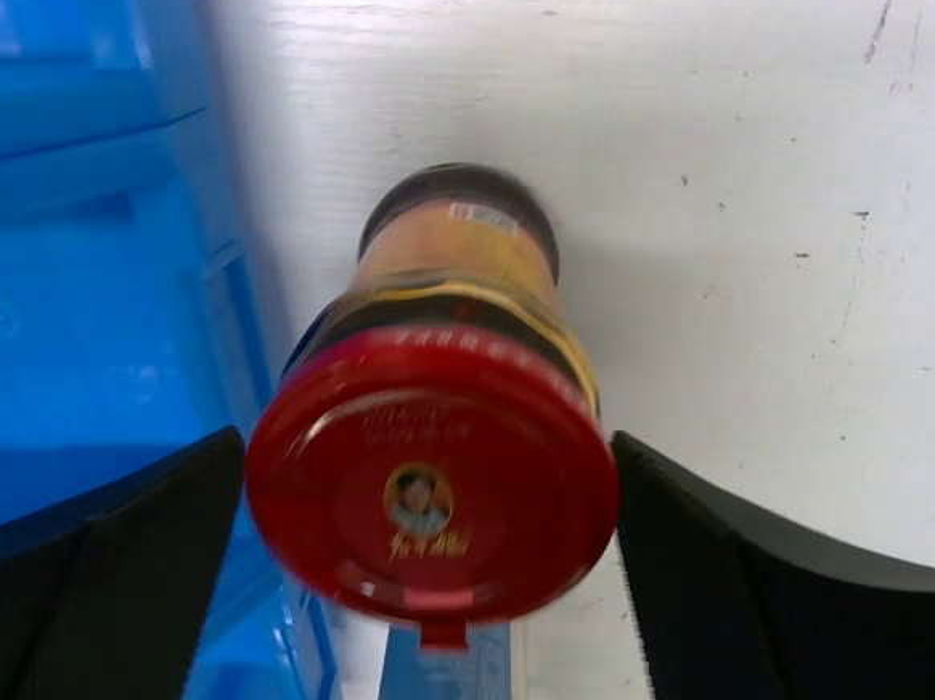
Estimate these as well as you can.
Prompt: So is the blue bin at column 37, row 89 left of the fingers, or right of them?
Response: Left

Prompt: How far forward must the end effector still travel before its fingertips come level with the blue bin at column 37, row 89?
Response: About 5.2 centimeters

